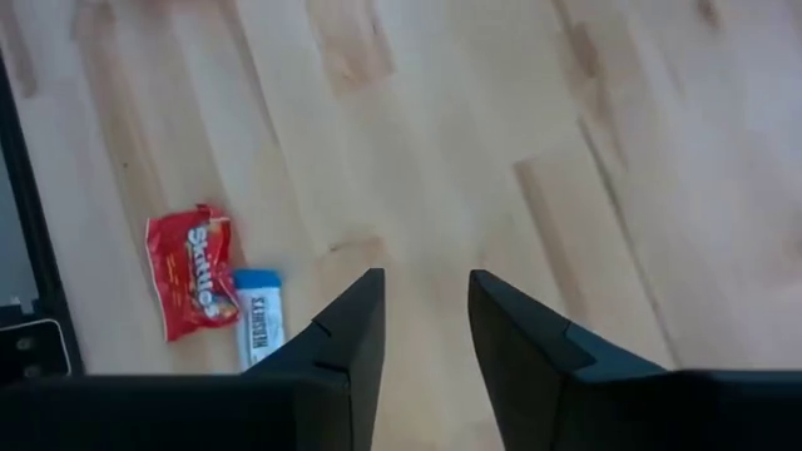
- From the camera's perspective, if the gripper moves sideways to knock the light-blue bar aside, is the gripper side farthest from the light-blue bar its right or left?
- right
- With the camera turning leftward, would whatever is at the centre of the current view leave the shot earlier or later than the light-blue bar?
- earlier
